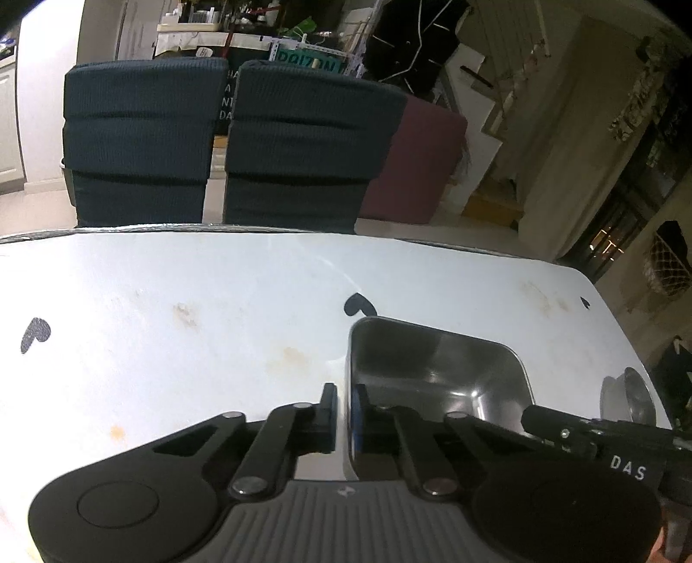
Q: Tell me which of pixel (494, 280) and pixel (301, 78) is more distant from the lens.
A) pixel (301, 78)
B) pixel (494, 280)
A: A
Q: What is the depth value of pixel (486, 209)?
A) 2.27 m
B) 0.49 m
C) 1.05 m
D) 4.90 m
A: A
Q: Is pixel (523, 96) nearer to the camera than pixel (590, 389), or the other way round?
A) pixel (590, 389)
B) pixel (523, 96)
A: A
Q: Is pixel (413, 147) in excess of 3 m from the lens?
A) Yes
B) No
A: B
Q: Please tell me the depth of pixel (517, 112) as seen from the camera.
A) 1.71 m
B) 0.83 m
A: A
